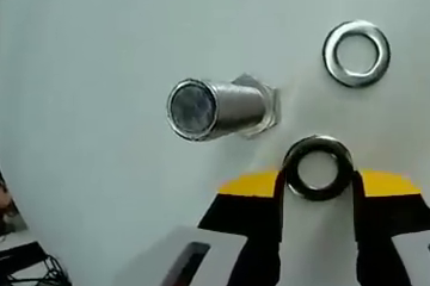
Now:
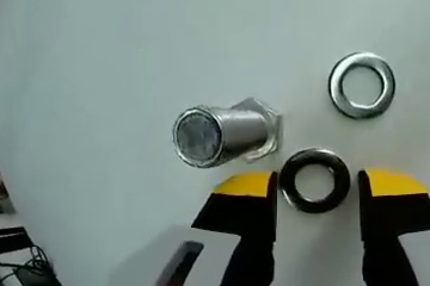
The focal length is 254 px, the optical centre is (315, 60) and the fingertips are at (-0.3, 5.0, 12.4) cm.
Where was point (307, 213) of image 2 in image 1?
[311, 201]
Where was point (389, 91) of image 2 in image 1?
[385, 59]
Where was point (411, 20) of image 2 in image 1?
out of view
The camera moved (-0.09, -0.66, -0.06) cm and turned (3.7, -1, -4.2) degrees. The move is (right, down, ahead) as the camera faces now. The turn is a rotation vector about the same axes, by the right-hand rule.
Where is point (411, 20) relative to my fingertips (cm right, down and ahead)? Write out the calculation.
In image 1: out of view, so can't triangulate
Depth by eye ≈ 14.1 cm
Right of the camera ≈ 5.7 cm
Down from the camera ≈ -2.4 cm
From the fingertips = (right, down, depth) - fingertips = (5.7, -2.4, 14.1) - (-0.3, 5.0, 12.4) = (6.0, -7.4, 1.7) cm
Would the fingertips close on that exact spot? no
